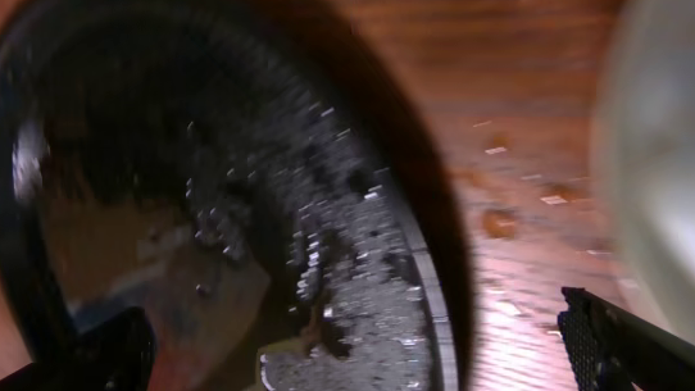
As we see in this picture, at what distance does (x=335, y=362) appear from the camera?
208 mm

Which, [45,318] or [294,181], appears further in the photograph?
[45,318]

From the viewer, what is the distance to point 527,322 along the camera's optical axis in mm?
160

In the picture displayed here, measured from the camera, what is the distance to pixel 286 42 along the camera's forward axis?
16.8cm

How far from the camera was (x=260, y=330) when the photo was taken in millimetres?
228

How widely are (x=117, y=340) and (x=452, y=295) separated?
12.6 centimetres

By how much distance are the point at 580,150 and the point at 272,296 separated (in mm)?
156

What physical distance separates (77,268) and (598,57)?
1.123 ft

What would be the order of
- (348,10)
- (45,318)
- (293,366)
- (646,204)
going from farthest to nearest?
(45,318), (293,366), (348,10), (646,204)

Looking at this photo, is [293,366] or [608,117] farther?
[293,366]

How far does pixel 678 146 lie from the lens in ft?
0.375

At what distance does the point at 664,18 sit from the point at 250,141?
0.520 feet

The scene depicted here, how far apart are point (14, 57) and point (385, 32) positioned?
0.239 meters

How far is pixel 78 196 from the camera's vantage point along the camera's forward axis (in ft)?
0.913

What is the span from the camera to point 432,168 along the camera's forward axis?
16.1cm

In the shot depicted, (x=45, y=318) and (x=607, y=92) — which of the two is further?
(x=45, y=318)

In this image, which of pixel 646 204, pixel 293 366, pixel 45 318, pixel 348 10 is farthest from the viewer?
pixel 45 318

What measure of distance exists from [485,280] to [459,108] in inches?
2.65

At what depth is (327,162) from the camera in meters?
0.176

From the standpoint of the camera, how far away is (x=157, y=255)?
254 mm

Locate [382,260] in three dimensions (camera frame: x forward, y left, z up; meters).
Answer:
(0.178, -0.015, -0.028)

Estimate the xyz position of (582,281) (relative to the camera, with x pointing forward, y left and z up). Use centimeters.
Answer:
(14.7, -8.3, -3.0)

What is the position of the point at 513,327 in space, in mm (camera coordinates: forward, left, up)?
(164, -65, -51)
